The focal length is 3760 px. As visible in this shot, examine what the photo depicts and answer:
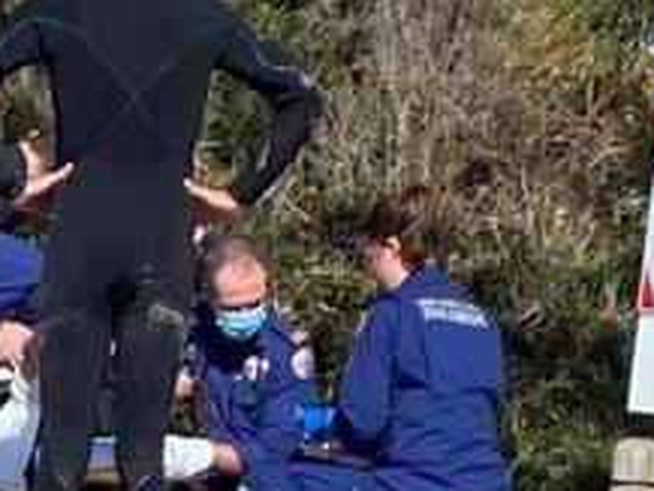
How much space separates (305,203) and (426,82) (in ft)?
3.47

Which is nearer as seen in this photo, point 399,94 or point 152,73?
point 152,73

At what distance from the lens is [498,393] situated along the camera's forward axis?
11.0 meters

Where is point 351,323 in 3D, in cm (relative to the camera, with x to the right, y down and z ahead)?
(14, 46, 2226)

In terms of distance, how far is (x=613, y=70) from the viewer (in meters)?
23.4

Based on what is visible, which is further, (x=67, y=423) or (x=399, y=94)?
(x=399, y=94)

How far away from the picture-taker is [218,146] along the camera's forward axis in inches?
908

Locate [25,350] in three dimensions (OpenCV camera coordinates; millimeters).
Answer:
(-821, 287, 10215)

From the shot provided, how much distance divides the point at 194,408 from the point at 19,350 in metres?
1.21

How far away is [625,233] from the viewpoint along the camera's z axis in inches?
884

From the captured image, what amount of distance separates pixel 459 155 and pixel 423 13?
1132 millimetres

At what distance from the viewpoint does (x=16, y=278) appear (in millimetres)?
11018

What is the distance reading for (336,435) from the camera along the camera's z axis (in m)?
11.0

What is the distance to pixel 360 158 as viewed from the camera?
22.5 m

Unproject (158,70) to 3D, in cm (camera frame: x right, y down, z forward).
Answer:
(-42, -44, 944)

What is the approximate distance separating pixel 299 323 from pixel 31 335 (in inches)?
472

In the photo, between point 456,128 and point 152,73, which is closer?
point 152,73

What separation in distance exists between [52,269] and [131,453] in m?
0.50

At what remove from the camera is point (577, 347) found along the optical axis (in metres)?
22.2

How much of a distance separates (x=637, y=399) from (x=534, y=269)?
39.0 feet

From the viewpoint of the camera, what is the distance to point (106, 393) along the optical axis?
10.2 meters
